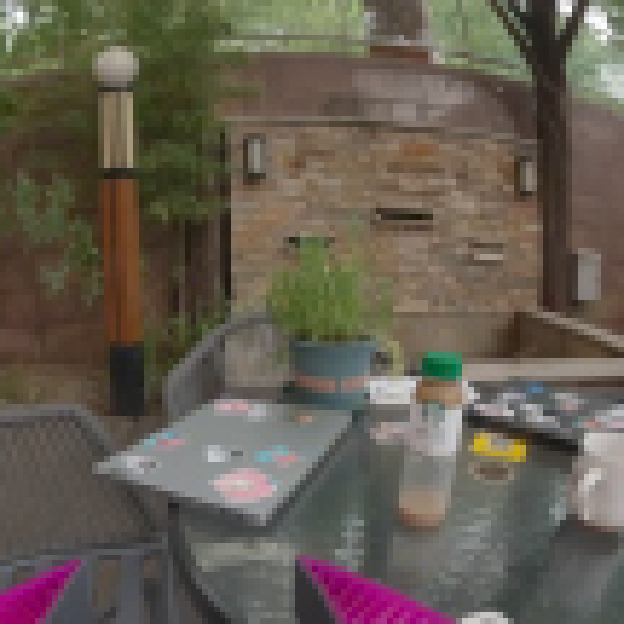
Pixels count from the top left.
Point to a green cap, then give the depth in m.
[442, 366], 0.46 m

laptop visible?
yes

